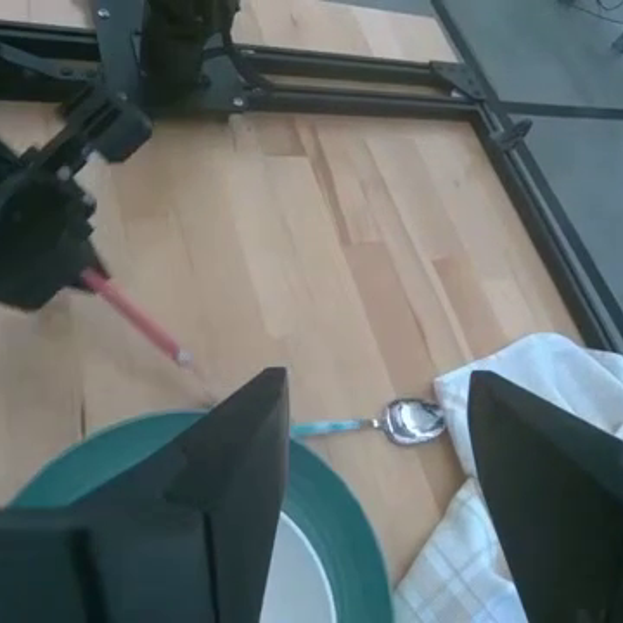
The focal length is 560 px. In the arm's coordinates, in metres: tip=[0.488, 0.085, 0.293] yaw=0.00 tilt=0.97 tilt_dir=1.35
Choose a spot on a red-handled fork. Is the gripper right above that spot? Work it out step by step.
Red-handled fork: at (134, 321)
Spot straight below the gripper: (195, 587)
Gap right in the image ≈ -0.067 m
Gap up in the image ≈ 0.155 m
Image right, in the arm's axes = (cos(yaw), sin(yaw)) = (cos(0.00), sin(0.00)) = (1.000, 0.000)
Image up, in the arm's axes = (-sin(yaw), cos(yaw)) = (0.000, 1.000)
Move = gap right * image right + gap up * image up = -0.067 * (1.000, 0.000) + 0.155 * (0.000, 1.000) = (-0.067, 0.155) m
Goal = tip + move = (0.488, 0.085) + (-0.067, 0.155) = (0.421, 0.240) m
Length of the move = sqrt((-0.067)^2 + 0.155^2) = 0.169 m
Lined up (within 0.02 m)? 0.169 >= 0.02, so no
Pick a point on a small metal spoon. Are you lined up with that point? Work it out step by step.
Small metal spoon: at (411, 421)
Spot straight below the gripper: (195, 587)
Gap right in the image ≈ 0.153 m
Gap up in the image ≈ 0.127 m
Image right, in the arm's axes = (cos(yaw), sin(yaw)) = (cos(0.00), sin(0.00)) = (1.000, 0.000)
Image up, in the arm's axes = (-sin(yaw), cos(yaw)) = (0.000, 1.000)
Move = gap right * image right + gap up * image up = 0.153 * (1.000, 0.000) + 0.127 * (0.000, 1.000) = (0.153, 0.127) m
Goal = tip + move = (0.488, 0.085) + (0.153, 0.127) = (0.641, 0.212) m
Length of the move = sqrt(0.153^2 + 0.127^2) = 0.199 m
Lined up (within 0.02 m)? 0.199 >= 0.02, so no
